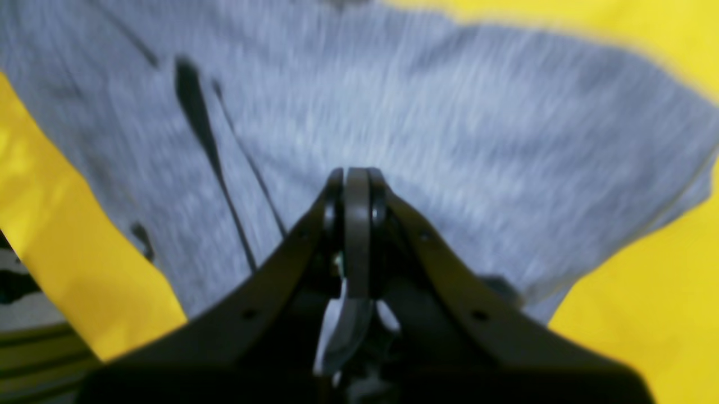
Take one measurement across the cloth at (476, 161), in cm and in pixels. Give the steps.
Real span ≈ 34.4 cm
Endpoints: (66, 156), (711, 164)
Span in pixels = sqrt((711 - 66)^2 + (164 - 156)^2) = 645 px
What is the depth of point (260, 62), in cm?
17.9
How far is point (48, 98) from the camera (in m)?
0.199
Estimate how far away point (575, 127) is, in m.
0.143
